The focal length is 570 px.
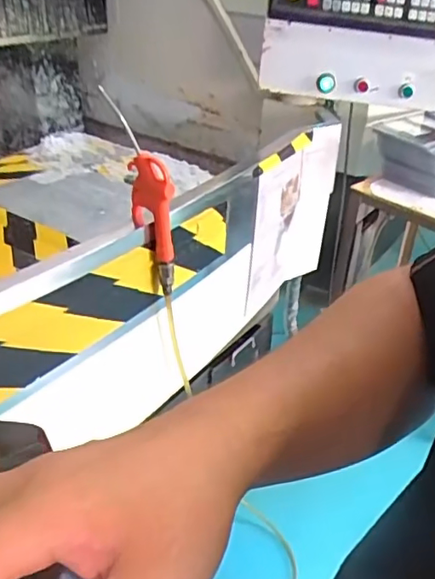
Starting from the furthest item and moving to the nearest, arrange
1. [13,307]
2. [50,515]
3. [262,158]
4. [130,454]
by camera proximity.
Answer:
[262,158] → [13,307] → [130,454] → [50,515]

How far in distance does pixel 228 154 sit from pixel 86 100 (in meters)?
0.481

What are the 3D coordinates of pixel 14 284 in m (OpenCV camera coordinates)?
(-0.210, -0.004, 0.605)

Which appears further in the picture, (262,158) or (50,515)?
(262,158)

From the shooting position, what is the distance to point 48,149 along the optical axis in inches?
52.47

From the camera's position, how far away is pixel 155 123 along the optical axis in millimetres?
1576

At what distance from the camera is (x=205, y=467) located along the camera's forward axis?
0.222m

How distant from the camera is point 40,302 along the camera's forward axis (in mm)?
635

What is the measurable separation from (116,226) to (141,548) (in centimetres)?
90.0

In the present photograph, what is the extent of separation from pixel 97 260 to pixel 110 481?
0.504m

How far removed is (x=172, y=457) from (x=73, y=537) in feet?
0.150

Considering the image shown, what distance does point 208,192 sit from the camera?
0.853 meters

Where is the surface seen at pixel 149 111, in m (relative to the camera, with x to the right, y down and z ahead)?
(-0.181, -0.477, 1.565)

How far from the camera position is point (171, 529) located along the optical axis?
0.201 m

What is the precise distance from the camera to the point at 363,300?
346 millimetres

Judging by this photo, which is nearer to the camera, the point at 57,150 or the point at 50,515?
the point at 50,515

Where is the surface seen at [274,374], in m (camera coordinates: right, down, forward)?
(0.029, 0.043, 0.286)

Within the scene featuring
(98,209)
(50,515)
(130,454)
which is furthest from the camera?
(98,209)

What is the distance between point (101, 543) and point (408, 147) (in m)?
1.535

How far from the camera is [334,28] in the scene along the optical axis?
1181 millimetres

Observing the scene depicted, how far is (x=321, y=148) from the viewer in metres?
1.163

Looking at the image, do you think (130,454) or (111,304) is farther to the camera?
(111,304)

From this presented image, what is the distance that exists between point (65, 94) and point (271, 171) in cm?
91.8
